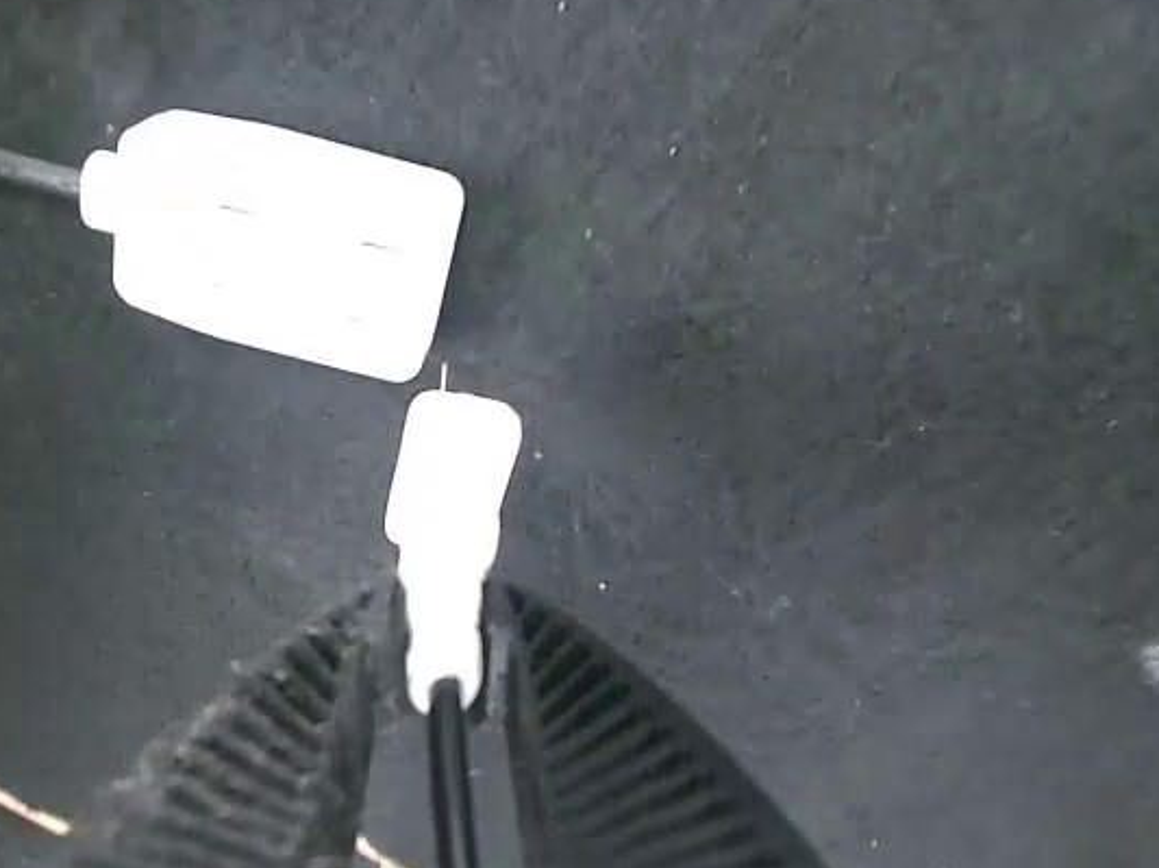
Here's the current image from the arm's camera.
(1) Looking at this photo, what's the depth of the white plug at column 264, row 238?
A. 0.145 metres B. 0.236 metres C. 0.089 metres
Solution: A
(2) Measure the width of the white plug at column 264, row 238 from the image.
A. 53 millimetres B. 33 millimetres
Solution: B
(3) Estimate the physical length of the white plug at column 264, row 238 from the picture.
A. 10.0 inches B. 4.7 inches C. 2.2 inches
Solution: C
